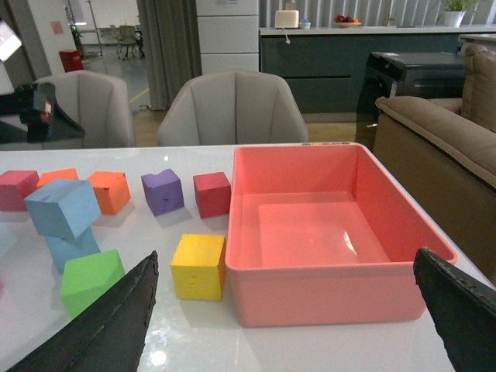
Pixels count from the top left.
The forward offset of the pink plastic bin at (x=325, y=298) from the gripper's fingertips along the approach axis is 15.9 cm.
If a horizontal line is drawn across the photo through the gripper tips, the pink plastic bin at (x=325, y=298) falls below it.
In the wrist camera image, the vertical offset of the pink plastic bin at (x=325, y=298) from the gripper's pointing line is 20.6 cm down.
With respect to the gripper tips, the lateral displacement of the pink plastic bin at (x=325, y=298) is 7.7 cm to the right.
